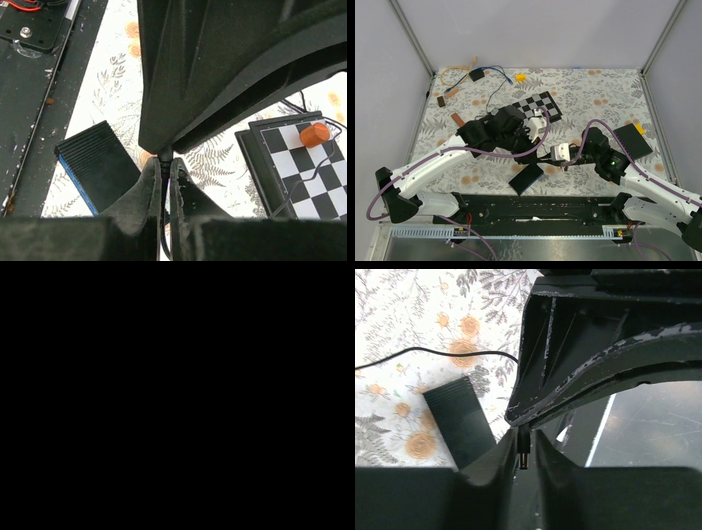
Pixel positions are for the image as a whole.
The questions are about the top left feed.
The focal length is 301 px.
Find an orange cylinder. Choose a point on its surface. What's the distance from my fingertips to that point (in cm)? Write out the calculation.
Where the fingertips would meet: pixel (166, 163), depth ≈ 14.9 cm
Orange cylinder: pixel (315, 134), depth ≈ 42.5 cm
Forward = object depth − fingertip depth = 42.5 − 14.9 = 27.6 cm
Right of the fingertips ≈ 21.1 cm
Down from the fingertips ≈ -0.7 cm
Total distance = √(forward² + right² + down²) = √(27.6² + 21.1² + (-0.7)²) = 34.7 cm
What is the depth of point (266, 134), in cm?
42.7
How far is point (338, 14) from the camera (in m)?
0.07
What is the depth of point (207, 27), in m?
0.10
